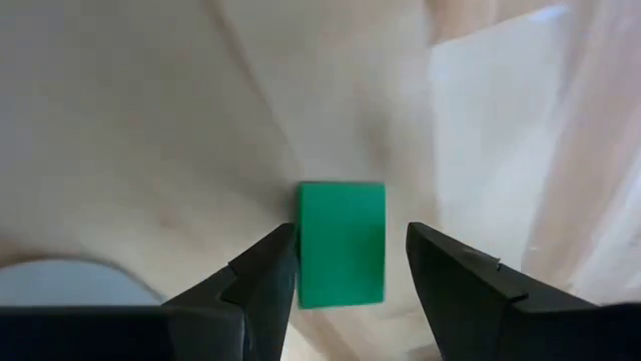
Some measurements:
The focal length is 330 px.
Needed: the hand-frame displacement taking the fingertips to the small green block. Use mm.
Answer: Left: 6 mm; down: 4 mm; forward: 2 mm.
